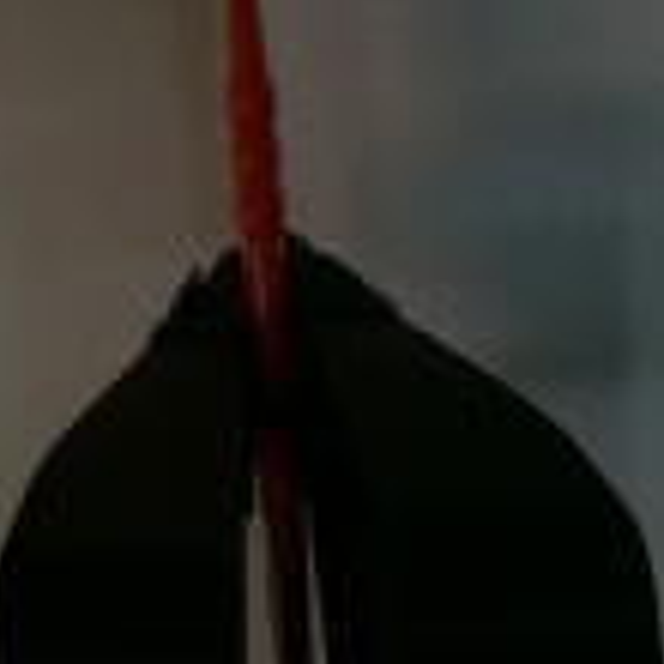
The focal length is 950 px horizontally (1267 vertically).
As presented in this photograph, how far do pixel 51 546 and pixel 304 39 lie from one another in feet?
0.352

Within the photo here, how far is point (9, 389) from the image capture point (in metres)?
0.192

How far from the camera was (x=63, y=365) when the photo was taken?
18.9 centimetres

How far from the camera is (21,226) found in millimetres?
184

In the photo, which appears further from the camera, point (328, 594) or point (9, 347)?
point (9, 347)

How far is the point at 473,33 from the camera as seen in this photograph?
0.535ft

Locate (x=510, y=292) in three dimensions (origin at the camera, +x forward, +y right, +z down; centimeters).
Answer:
(17.2, 3.1, -0.6)

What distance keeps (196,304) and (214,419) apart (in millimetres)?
25

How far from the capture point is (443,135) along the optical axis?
0.168 m

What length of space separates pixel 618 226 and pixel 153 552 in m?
0.115

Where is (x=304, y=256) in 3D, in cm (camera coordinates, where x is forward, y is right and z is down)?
(12.9, -0.4, -0.8)

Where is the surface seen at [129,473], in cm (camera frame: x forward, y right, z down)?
(8.4, -1.8, 0.9)

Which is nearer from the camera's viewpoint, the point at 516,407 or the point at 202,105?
the point at 516,407

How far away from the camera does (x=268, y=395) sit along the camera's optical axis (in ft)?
0.368

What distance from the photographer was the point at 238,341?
108mm

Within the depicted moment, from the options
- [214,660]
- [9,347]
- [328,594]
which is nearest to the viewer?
[214,660]

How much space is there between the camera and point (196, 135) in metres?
0.175

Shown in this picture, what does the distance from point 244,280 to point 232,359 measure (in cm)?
1.9

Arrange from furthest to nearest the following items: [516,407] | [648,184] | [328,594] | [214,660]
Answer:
[648,184] → [328,594] → [516,407] → [214,660]

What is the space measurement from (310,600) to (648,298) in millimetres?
83

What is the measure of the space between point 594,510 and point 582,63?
96 millimetres

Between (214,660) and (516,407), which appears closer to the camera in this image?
(214,660)

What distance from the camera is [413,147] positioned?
0.169 meters
